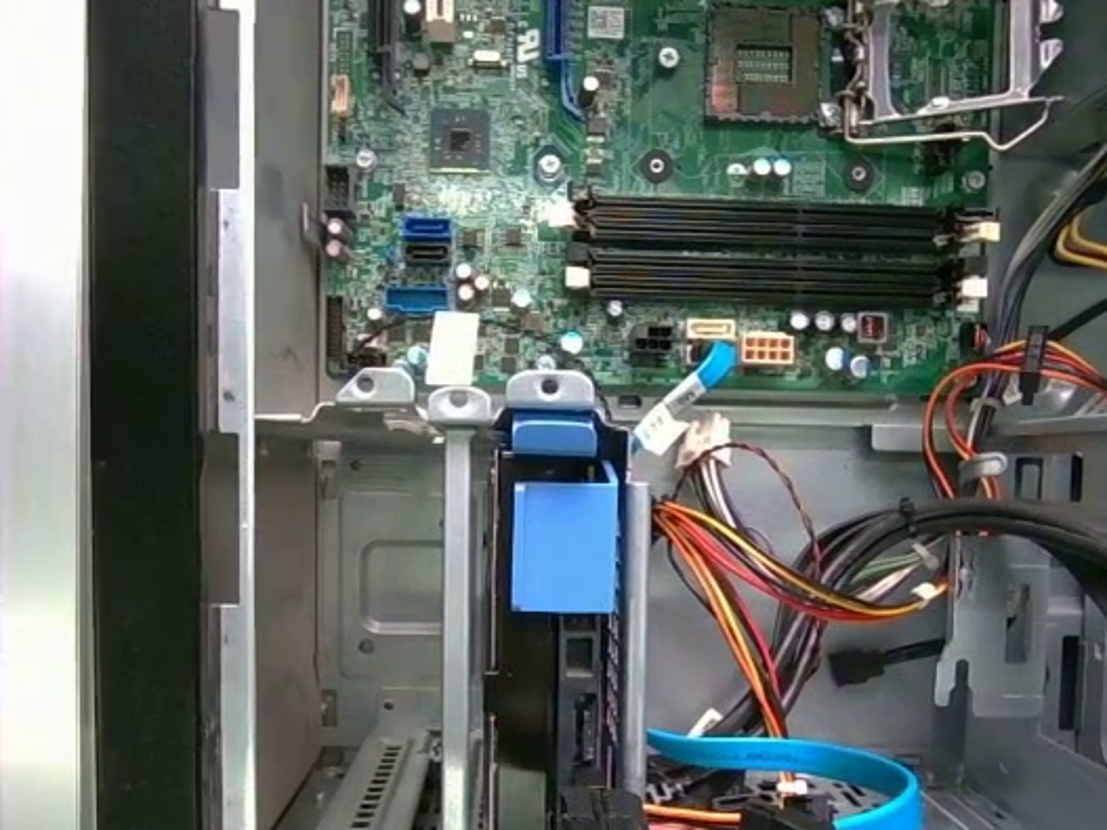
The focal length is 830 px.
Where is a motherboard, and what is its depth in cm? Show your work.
Position in the image: (608, 179)
Edges: (323, 184), (987, 194)
Apparent size = √((987 − 323)² + (194 − 184)²) = 664 px
Actual size ≈ 24.5 cm
Depth = focal length × actual size ÷ apparent size = 830 × 24.5 ÷ 664 = 30.6 cm
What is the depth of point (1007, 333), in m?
0.30
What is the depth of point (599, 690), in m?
0.18
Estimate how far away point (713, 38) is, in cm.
30.2
